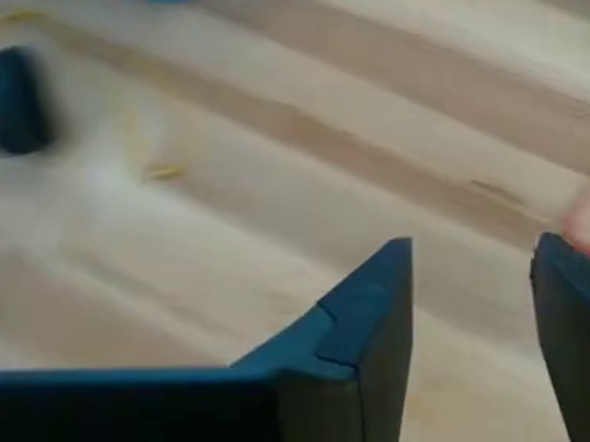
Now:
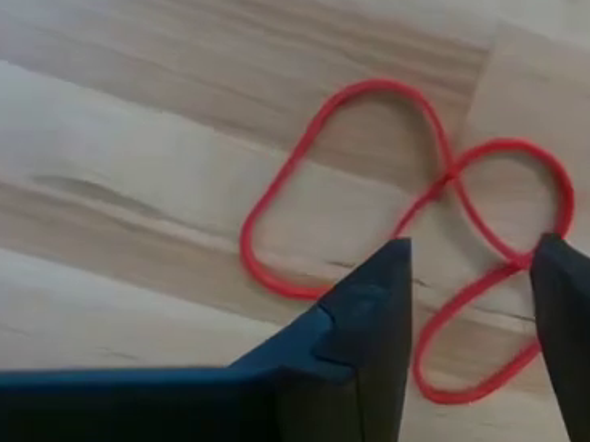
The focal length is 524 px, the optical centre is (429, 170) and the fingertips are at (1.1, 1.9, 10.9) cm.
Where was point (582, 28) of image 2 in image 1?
out of view
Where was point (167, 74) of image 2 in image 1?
[541, 135]
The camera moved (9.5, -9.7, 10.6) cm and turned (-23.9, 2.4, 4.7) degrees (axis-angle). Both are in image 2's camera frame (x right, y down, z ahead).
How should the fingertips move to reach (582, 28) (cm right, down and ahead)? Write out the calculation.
Match in image 1: out of view, so can't triangulate
Depth ≈ 11.7 cm
Right of the camera = (x − centre x) × depth ÷ focal length = (582 − 429) × 11.7 ÷ 524 = 3.4 cm
Down from the camera = (y − centre y) × depth ÷ focal length = (28 − 170) × 11.7 ÷ 524 = -3.2 cm
From the fingertips = (right, down, depth) − fingertips = (3.4, -3.2, 11.7) − (1.1, 1.9, 10.9) = (2.3, -5.1, 0.8) cm
Is that point where the fingertips would close? no
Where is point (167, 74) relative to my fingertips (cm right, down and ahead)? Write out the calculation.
Match in image 1: (541, 135)
Lens distortion: small
With the camera's turn undone = (541, 135) rotated by (23.9, -2.4, -4.7) degrees = (518, -114)
Parallax in x = 518 − 167 = 351 px
Pixels from centre = 518 − 429 = 89 px
Depth = (focal length × move right − pixels from centre × move ahead) ÷ parallax = (524 × 9.5 − 89 × 10.6) ÷ 351 = (4978 − 943.4) ÷ 351 = 4034.6 ÷ 351 = 11.5 cm
Right of the camera = (x − centre x) × depth ÷ focal length = (167 − 429) × 11.5 ÷ 524 = -5.8 cm
Down from the camera = (y − centre y) × depth ÷ focal length = (74 − 170) × 11.5 ÷ 524 = -2.1 cm
From the fingertips = (right, down, depth) − fingertips = (-5.8, -2.1, 11.5) − (1.1, 1.9, 10.9) = (-6.9, -4.0, 0.6) cm
Is that point where the fingertips would close? no
